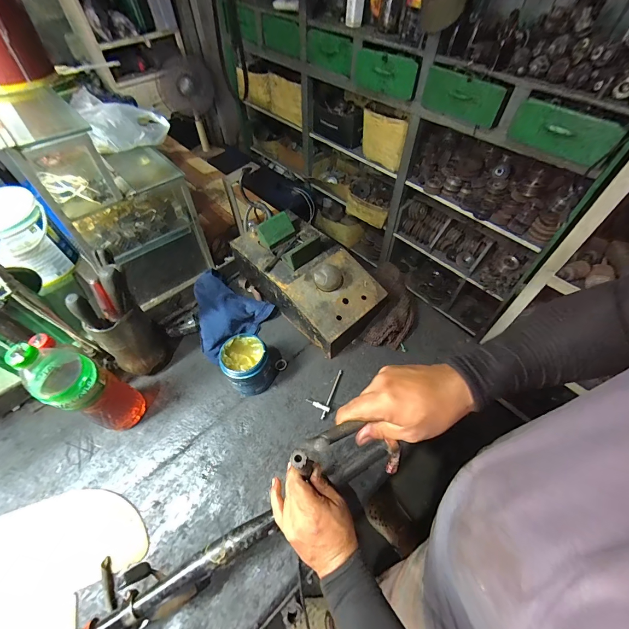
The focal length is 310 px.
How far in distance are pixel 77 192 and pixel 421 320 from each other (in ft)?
2.404

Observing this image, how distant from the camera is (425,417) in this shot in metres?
0.329

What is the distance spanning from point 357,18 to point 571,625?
1662 mm

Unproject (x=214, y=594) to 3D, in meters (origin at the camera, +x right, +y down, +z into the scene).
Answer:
(-0.151, 0.425, 0.468)

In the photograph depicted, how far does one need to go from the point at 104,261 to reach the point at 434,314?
2.226 ft

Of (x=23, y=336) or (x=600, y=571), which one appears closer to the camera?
(x=600, y=571)

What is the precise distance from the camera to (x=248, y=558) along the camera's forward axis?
486mm

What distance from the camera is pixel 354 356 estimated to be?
678 millimetres

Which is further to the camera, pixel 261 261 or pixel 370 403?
pixel 261 261

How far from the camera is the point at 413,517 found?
1111mm

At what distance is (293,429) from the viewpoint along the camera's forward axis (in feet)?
1.963

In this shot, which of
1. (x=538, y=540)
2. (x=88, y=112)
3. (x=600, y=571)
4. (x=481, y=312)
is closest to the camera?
(x=600, y=571)

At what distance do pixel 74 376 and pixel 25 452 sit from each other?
11.25 inches

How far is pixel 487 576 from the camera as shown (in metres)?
0.307

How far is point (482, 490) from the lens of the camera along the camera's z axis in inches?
13.84

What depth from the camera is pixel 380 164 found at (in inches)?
55.31

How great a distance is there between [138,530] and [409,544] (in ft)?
3.140

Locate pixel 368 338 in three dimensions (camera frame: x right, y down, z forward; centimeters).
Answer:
(12.1, 5.4, 69.5)

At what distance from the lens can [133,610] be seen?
0.400m

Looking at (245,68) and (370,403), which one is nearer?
(370,403)

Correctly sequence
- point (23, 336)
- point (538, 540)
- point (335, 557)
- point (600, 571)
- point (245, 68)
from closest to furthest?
point (600, 571) < point (538, 540) < point (335, 557) < point (23, 336) < point (245, 68)

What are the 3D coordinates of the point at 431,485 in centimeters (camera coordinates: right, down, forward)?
(42.5, 62.4, 112.4)

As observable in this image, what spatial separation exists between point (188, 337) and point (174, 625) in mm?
492
